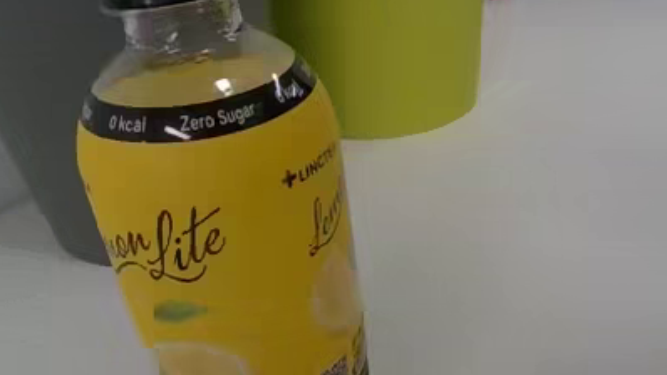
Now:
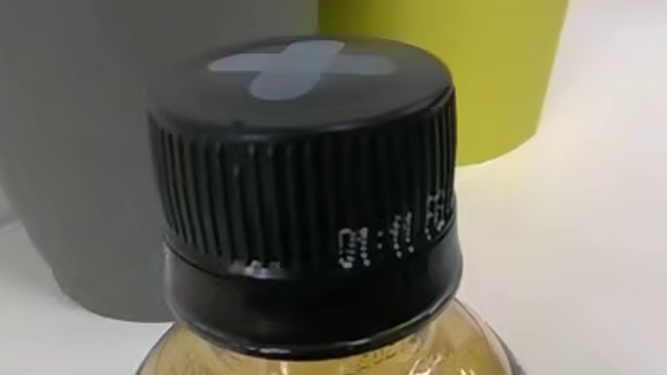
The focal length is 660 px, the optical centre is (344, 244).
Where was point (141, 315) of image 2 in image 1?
hidden
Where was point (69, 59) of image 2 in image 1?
[72, 16]
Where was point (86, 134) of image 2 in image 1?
[85, 84]
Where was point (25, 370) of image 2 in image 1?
[37, 307]
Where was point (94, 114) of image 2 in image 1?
[92, 65]
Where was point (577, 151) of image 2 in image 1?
[509, 118]
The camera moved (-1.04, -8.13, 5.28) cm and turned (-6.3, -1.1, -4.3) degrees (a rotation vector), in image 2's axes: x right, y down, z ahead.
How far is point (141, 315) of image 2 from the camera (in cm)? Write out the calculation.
Match in image 1: hidden, so can't triangulate
Depth by eye ≈ 34.7 cm
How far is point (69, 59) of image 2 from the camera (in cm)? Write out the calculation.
Match in image 1: (72, 16)
Lens distortion: small
Without the rotation = (72, 16) rotated by (6.3, 1.1, 4.3) degrees = (96, -87)
Shift in y = -87 − 59 = -146 px
Pixels from centre = -87 − 244 = -331 px
Depth = (focal length × move down − pixels from centre × move ahead) ÷ shift = (660 × (-8.13) − (-331) × 5.28) ÷ (-146) = (-5365.8 − (-1747.68)) ÷ (-146) = -3618.12 ÷ (-146) = 24.8 cm
